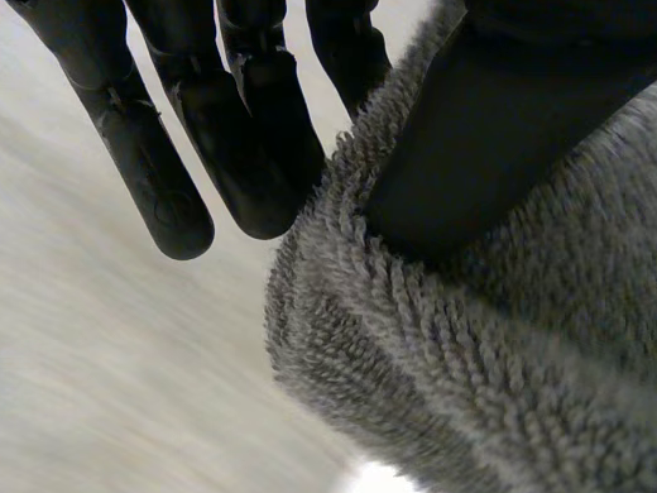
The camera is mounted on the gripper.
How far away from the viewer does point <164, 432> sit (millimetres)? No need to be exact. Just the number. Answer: 515
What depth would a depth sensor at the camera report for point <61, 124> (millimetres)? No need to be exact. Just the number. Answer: 561
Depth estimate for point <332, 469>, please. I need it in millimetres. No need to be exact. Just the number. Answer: 572
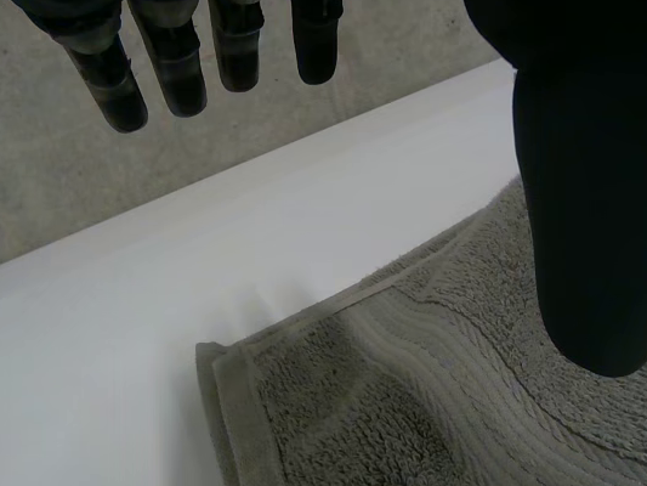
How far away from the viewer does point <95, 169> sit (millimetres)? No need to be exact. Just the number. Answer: 624
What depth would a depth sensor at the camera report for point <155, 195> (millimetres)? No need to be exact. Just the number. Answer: 657
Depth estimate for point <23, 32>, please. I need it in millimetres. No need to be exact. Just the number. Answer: 554
